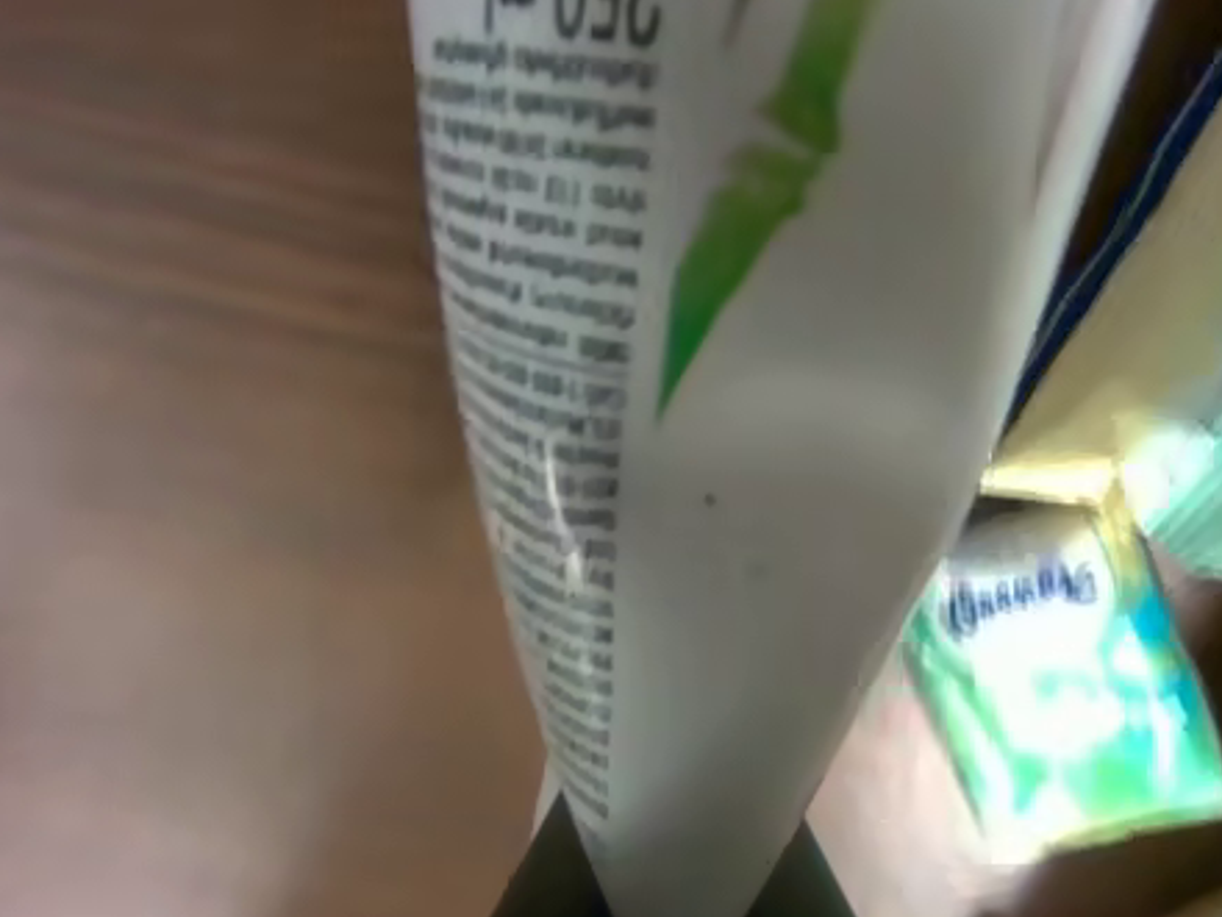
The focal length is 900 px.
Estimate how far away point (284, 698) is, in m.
0.25
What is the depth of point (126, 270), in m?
0.20
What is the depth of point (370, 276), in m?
0.19
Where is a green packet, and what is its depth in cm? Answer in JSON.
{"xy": [1042, 646], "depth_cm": 18.0}
